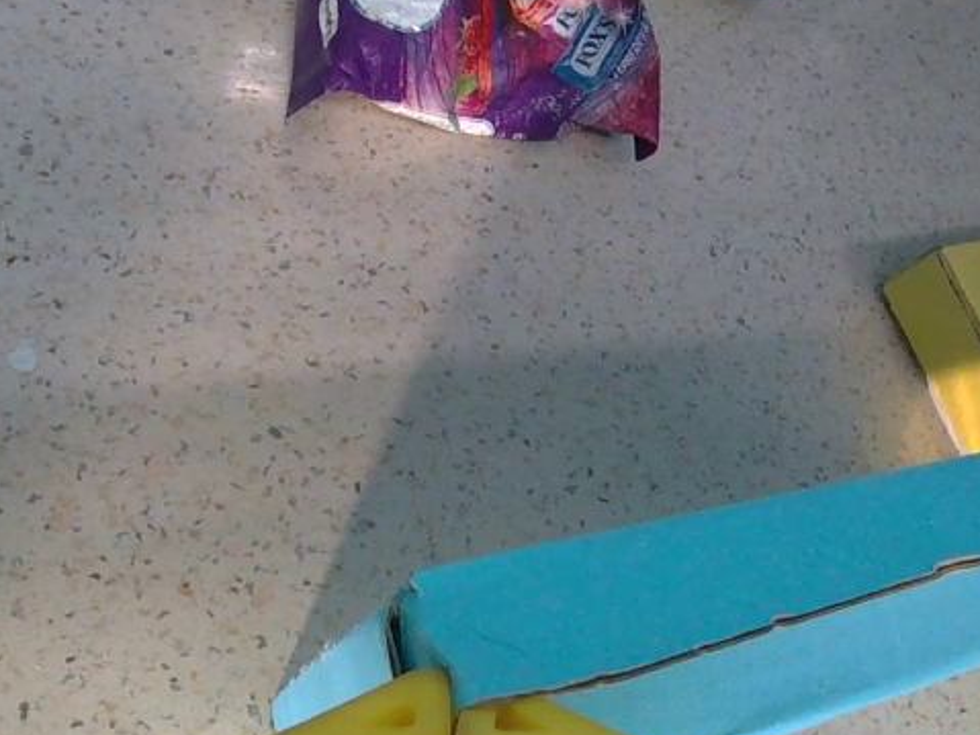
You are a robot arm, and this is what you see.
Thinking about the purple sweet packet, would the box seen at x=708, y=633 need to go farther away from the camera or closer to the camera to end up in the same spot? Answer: farther
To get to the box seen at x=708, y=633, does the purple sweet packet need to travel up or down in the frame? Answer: down
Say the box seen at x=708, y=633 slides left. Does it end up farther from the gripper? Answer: no
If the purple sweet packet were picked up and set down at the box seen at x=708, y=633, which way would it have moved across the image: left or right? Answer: right
